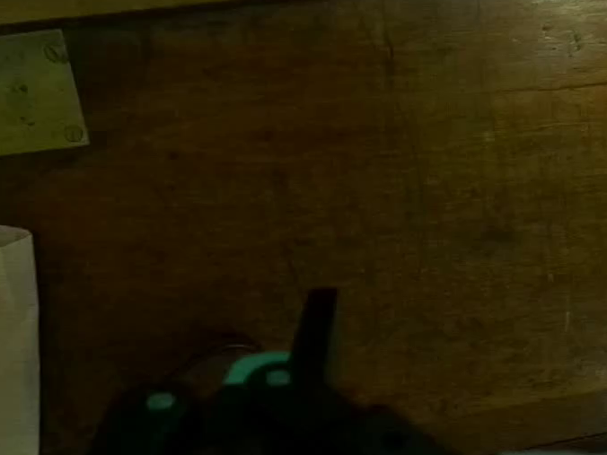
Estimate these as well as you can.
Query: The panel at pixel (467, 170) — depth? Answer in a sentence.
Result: The camera is separated from the panel at pixel (467, 170) by 0.40 metres.
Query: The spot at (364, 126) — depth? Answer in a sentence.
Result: The camera is separated from the spot at (364, 126) by 0.39 metres.
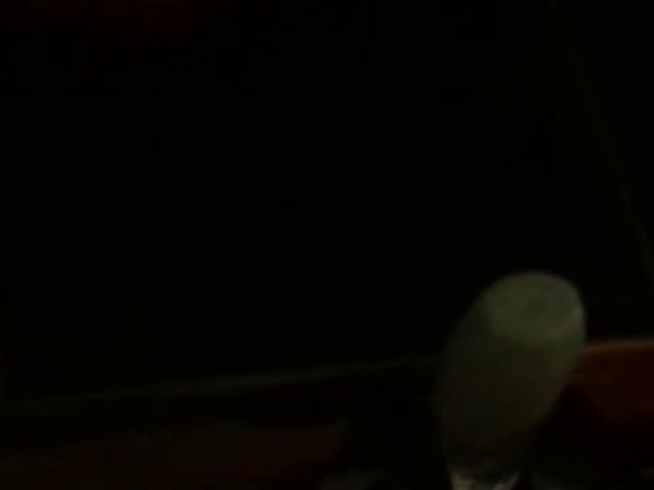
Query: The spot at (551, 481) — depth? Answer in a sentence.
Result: The camera is separated from the spot at (551, 481) by 0.15 metres.
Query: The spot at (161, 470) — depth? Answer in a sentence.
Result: The camera is separated from the spot at (161, 470) by 0.18 metres.
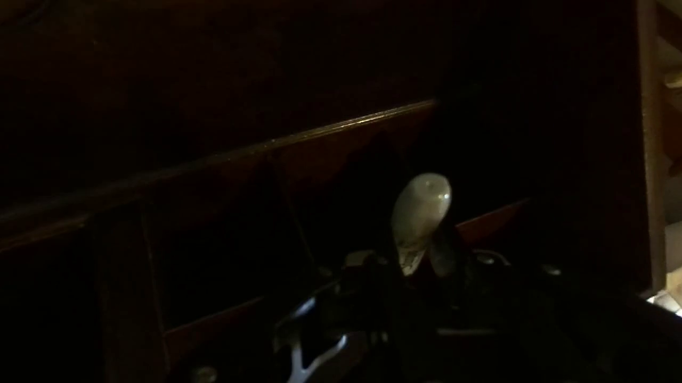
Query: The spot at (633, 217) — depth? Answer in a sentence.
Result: The camera is separated from the spot at (633, 217) by 0.30 metres.
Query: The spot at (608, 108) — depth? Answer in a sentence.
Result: The camera is separated from the spot at (608, 108) by 0.29 metres.
